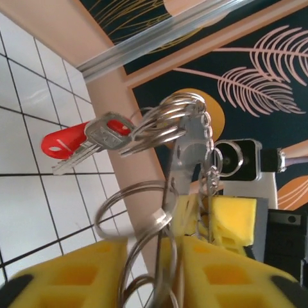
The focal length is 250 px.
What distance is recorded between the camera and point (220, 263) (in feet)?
0.235

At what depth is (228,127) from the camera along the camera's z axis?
0.660 meters

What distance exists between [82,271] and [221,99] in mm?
655

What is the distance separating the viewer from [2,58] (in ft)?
1.273

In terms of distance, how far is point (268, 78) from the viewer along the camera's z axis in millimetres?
644

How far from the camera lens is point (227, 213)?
0.566 ft

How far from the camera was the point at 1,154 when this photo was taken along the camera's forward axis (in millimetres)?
316

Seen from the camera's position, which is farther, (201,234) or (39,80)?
(39,80)

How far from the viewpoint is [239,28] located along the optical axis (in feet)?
2.193

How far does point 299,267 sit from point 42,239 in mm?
292

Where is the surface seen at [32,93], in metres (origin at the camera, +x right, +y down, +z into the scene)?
(-0.211, -0.105, 0.433)

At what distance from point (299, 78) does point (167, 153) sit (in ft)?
1.234

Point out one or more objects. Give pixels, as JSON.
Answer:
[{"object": "red-headed key", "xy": [65, 142]}]

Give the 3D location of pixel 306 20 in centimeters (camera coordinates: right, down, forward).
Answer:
(37.4, -32.9, 62.9)

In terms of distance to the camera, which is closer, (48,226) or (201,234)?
(201,234)

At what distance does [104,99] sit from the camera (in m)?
0.742

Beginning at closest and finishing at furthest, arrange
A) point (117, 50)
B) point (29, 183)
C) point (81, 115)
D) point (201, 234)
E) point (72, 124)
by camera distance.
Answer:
point (201, 234), point (29, 183), point (72, 124), point (81, 115), point (117, 50)

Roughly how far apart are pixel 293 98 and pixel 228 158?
0.476 metres
